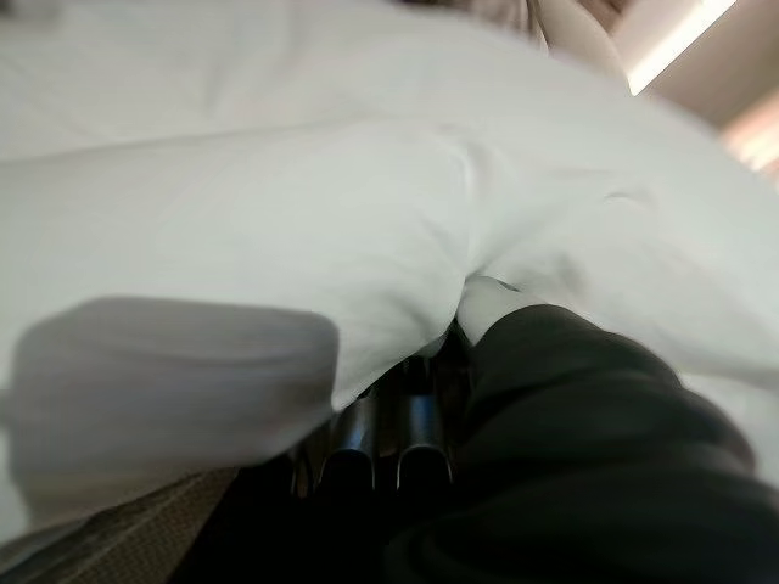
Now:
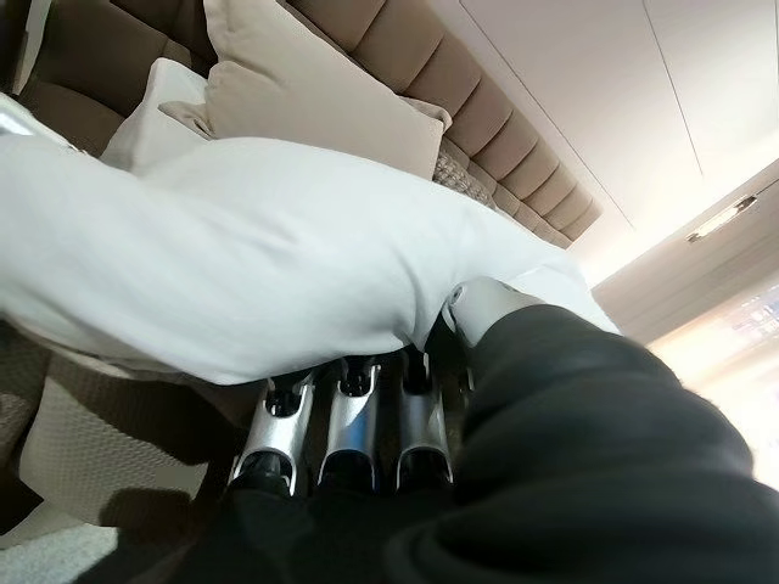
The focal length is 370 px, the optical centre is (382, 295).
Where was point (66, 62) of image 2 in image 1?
out of view
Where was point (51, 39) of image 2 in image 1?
out of view
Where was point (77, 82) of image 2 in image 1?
out of view
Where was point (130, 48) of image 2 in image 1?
out of view
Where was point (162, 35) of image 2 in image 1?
out of view
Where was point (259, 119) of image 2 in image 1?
out of view
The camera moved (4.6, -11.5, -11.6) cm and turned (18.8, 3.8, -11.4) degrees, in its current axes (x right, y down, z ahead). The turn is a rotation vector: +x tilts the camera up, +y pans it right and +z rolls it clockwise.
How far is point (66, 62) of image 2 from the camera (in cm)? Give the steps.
Same point in image 1: out of view, so can't triangulate
Depth ≈ 72.8 cm
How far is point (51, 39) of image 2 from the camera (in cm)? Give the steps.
Same point in image 1: out of view, so can't triangulate
Depth ≈ 70.7 cm
